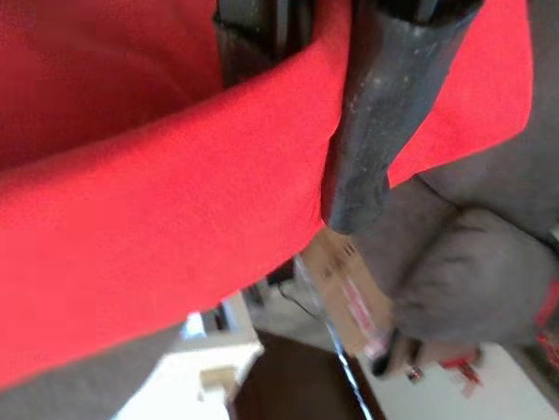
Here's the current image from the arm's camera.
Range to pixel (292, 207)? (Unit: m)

0.074 metres.

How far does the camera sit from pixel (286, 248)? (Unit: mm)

92 millimetres.

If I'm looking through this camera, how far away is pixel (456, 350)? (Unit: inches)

36.4 inches.

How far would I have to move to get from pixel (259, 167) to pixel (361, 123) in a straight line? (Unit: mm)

18 millimetres.

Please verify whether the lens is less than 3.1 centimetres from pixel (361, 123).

No.

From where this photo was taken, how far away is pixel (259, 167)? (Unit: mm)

60 millimetres.

